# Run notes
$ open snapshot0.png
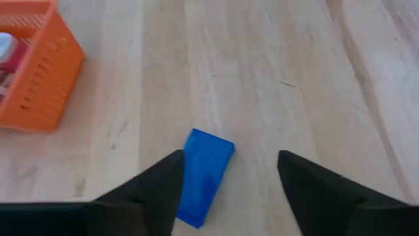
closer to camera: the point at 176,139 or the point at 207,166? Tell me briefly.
The closer one is the point at 207,166.
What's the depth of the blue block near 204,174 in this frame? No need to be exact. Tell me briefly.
0.14 meters from the camera.
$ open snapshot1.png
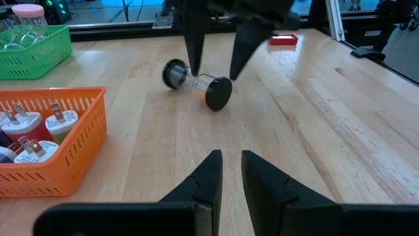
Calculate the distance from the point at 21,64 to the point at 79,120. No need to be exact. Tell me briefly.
approx 0.27 meters
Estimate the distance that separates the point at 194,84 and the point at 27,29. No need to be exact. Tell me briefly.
Roughly 0.38 meters.
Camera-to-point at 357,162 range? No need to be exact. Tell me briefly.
Estimated at 0.21 meters.
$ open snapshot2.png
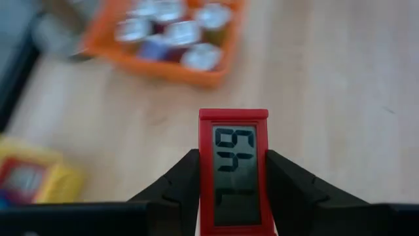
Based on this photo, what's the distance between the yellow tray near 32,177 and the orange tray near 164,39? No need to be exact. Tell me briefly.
Approximately 0.20 meters.
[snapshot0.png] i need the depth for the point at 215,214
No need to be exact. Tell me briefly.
The point at 215,214 sits about 0.15 meters away.
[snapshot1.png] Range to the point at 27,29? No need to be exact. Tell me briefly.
It's roughly 0.41 meters from the lens.
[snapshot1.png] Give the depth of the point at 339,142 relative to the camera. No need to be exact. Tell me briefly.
0.23 meters, roughly.
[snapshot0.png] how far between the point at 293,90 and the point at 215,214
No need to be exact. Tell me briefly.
That's roughly 0.11 meters.
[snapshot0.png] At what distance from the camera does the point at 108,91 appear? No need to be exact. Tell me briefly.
I'd say 0.20 meters.
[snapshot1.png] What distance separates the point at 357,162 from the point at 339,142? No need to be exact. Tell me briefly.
About 0.03 meters apart.
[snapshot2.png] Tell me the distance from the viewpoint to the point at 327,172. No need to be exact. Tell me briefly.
Roughly 0.19 meters.
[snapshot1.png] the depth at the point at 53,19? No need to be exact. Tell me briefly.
The depth is 3.34 meters.
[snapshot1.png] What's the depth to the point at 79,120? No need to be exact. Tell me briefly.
I'd say 0.19 meters.
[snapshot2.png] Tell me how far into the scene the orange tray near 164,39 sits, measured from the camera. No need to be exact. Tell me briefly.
I'd say 0.22 meters.
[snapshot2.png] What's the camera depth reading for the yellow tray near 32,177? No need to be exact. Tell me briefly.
That's 0.21 meters.
